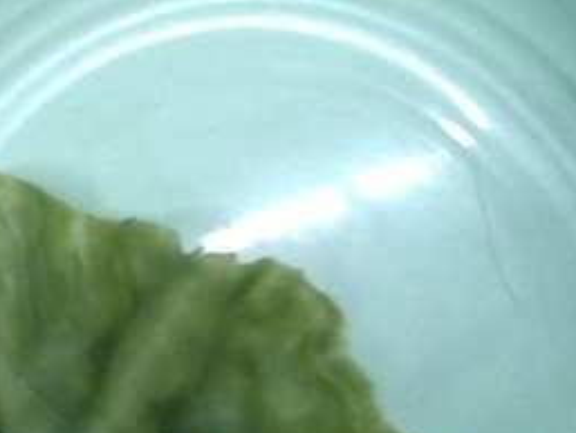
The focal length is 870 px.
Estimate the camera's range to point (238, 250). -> 17.4 centimeters
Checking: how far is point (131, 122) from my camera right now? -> 17.3 centimeters
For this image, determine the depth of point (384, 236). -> 18.2 centimeters
